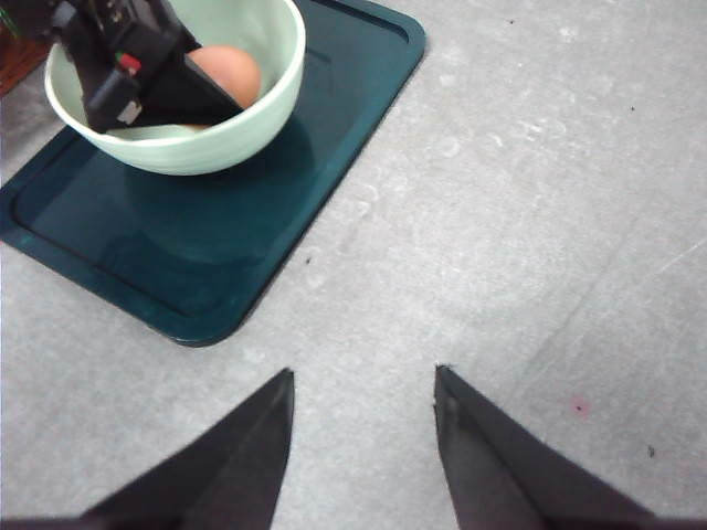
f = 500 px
The camera is separated from point (345, 421) by 24.1 centimeters.
The range from the camera to point (597, 65) is 34.8 centimeters.
The camera depth at point (349, 407) is 24.4 centimeters.
Measured from the camera, point (322, 328) is 26.1 centimeters away.
Point (534, 293) is more remote from the camera than point (24, 23) by 6.0 centimeters.
As the crow flies, point (597, 65) to point (534, 293) is 18.4 centimeters.
From where the picture was taken, point (283, 257) is about 27.4 centimeters away.
The actual distance between point (283, 257) and point (345, 421) is close to 9.3 centimeters.
